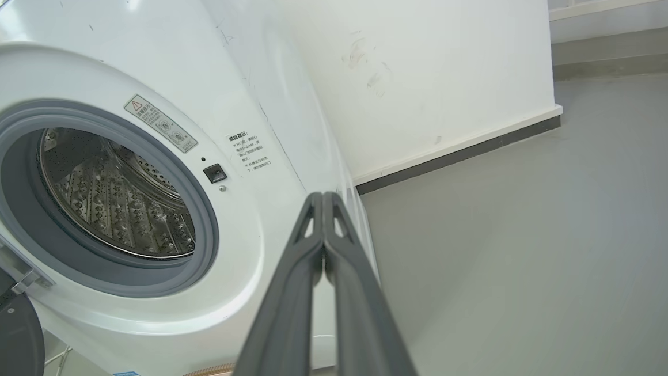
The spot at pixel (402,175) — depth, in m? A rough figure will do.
about 1.03 m
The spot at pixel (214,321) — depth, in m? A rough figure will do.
about 0.49 m
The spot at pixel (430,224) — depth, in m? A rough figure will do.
about 0.82 m
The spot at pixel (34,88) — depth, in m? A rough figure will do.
about 0.29 m
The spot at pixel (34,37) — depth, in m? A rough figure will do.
about 0.25 m
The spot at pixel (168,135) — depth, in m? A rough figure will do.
about 0.33 m
